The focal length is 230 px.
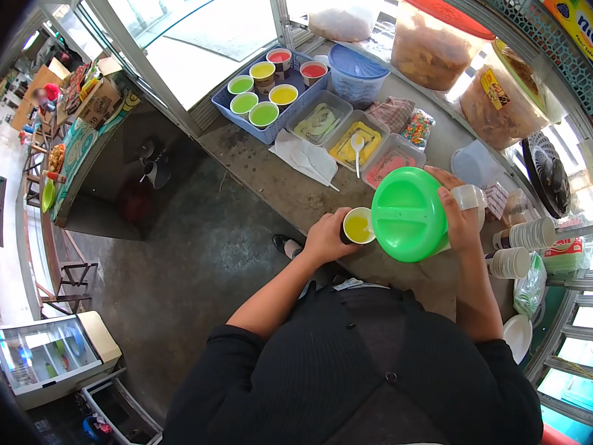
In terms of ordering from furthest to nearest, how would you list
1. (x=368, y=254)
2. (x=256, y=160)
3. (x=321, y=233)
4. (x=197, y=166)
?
1. (x=197, y=166)
2. (x=256, y=160)
3. (x=368, y=254)
4. (x=321, y=233)

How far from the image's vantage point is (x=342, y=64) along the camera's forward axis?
446 millimetres

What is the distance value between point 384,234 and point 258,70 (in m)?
0.55

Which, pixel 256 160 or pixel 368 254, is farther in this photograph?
pixel 256 160

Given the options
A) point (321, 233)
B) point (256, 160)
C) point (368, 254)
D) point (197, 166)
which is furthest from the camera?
point (197, 166)

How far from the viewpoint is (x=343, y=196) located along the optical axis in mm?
557

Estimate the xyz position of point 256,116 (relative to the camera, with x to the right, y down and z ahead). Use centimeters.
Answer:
(-10.1, -26.0, 51.6)

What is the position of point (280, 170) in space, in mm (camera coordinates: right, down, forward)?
(-42, -136, 583)

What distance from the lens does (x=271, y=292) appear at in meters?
0.41

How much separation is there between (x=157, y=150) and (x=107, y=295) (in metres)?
1.60

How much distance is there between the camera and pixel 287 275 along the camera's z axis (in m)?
0.42

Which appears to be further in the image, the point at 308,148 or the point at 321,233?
the point at 308,148

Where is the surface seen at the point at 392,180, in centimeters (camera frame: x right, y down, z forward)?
(16.5, -7.4, 36.6)

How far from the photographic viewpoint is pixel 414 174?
33.6 cm

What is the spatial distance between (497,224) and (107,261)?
289.2 centimetres

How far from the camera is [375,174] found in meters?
0.56

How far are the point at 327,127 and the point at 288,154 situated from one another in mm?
139

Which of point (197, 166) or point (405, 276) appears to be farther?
point (197, 166)

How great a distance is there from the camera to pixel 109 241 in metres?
1.74

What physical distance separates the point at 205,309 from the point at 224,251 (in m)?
0.44

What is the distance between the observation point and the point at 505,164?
0.37m

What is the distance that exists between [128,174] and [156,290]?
1023mm

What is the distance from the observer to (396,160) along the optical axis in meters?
0.56
